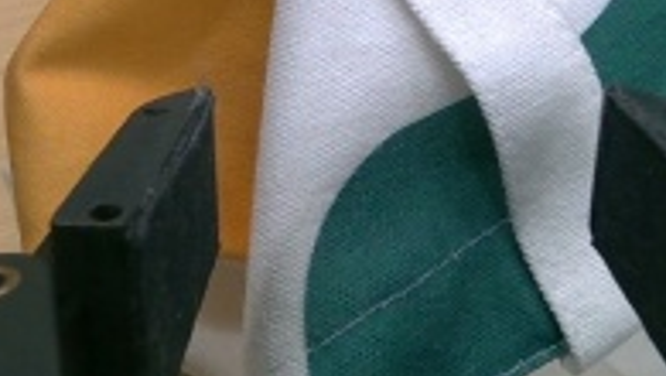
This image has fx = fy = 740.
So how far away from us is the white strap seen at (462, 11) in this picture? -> Looks like 5.4 in.
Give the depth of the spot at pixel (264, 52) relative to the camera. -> Approximately 7.2 in.
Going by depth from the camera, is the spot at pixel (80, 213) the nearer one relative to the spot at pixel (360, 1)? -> yes
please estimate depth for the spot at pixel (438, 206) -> About 5.4 in.
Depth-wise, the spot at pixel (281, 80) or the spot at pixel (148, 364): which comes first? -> The nearer one is the spot at pixel (148, 364).
